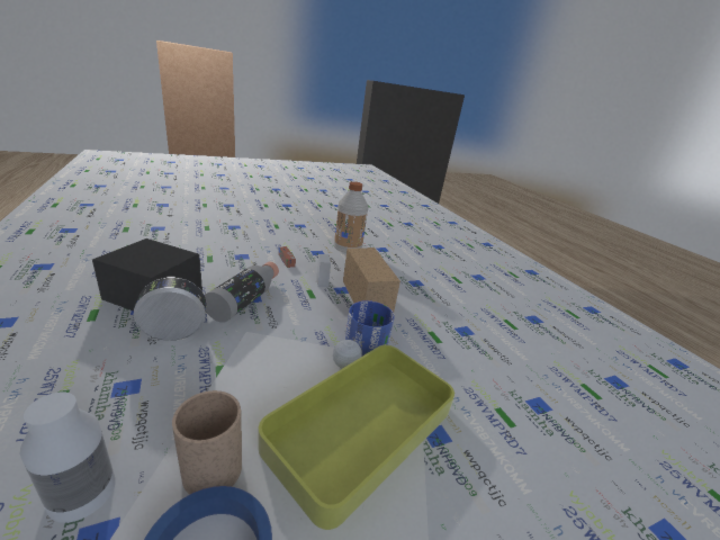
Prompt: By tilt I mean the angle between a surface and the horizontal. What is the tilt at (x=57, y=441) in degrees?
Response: 63

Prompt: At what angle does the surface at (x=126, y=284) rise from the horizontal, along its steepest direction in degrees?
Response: 90

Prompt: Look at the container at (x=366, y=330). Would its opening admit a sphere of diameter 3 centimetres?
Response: Yes.

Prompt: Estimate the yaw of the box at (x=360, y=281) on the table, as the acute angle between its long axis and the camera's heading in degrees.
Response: 21

